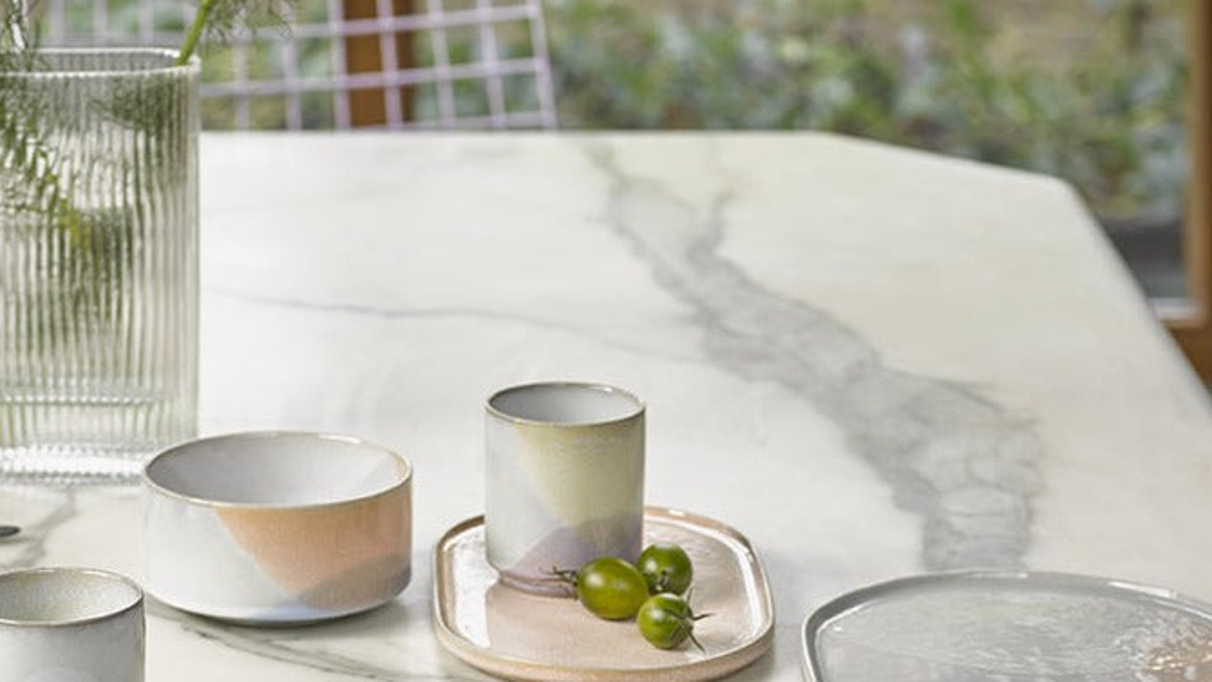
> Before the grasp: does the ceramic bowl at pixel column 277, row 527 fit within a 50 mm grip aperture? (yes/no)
no
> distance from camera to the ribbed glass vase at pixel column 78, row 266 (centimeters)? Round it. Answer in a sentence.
The ribbed glass vase at pixel column 78, row 266 has a depth from the camera of 186 cm.
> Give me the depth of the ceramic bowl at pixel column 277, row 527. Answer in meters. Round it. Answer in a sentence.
The ceramic bowl at pixel column 277, row 527 has a depth from the camera of 1.73 m.
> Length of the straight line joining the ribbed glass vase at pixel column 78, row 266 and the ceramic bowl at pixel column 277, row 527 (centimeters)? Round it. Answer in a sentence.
Measured point to point, the ribbed glass vase at pixel column 78, row 266 and the ceramic bowl at pixel column 277, row 527 are 21 cm apart.
